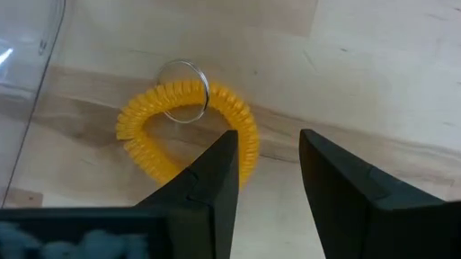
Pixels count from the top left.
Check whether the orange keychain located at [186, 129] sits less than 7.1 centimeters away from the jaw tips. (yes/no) Yes.
